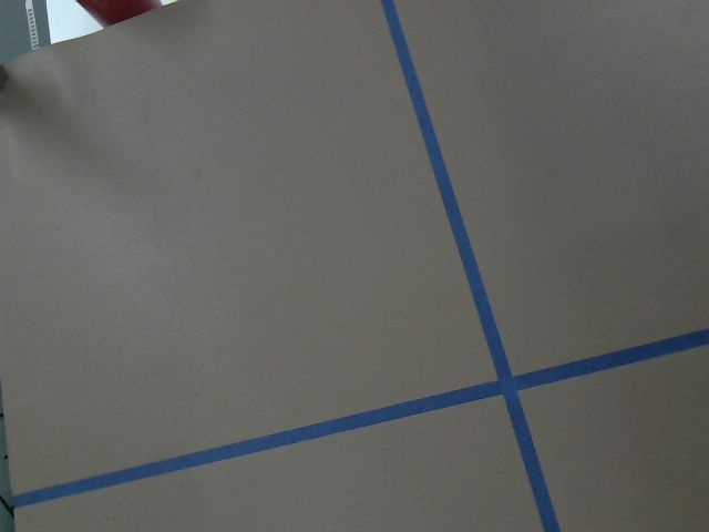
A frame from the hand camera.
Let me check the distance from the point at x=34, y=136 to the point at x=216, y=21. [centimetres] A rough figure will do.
Roughly 20 centimetres.
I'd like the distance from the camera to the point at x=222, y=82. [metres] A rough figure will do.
I'd say 0.44 metres.
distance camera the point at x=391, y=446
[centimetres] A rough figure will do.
It's roughly 36 centimetres from the lens.
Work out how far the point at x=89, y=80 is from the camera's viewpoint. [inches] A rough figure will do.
Depth: 18 inches.
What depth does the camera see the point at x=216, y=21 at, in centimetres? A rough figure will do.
That's 45 centimetres.
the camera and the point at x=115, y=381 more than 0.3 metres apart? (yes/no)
yes
